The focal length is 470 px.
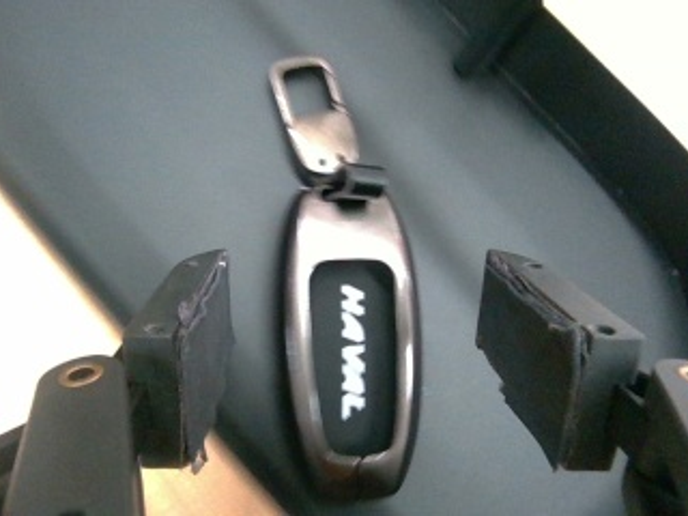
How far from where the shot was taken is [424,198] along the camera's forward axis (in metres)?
0.161

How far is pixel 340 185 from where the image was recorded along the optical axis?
0.138 metres

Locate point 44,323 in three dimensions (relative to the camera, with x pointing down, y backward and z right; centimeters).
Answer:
(1.9, -13.1, -8.8)

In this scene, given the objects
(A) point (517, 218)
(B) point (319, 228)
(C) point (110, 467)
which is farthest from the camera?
(A) point (517, 218)

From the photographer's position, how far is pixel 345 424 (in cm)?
12.4

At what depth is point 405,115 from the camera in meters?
0.166

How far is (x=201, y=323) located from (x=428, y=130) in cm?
11.9

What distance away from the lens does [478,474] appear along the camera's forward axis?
0.147 meters

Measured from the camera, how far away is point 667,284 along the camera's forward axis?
6.77 inches

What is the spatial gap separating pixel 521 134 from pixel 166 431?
0.509 feet

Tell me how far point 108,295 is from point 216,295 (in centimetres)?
6.9

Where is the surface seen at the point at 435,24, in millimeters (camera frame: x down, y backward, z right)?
(-86, -175, 34)

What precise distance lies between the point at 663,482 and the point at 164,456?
0.230 feet

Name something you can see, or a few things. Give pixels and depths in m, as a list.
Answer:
- metal clasp [312, 110]: 0.160 m
- key fob [349, 347]: 0.122 m
- tray [78, 119]: 0.144 m

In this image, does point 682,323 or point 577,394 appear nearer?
point 577,394

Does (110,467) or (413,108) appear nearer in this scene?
(110,467)

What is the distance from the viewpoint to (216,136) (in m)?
0.152

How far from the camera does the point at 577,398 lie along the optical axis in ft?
0.237
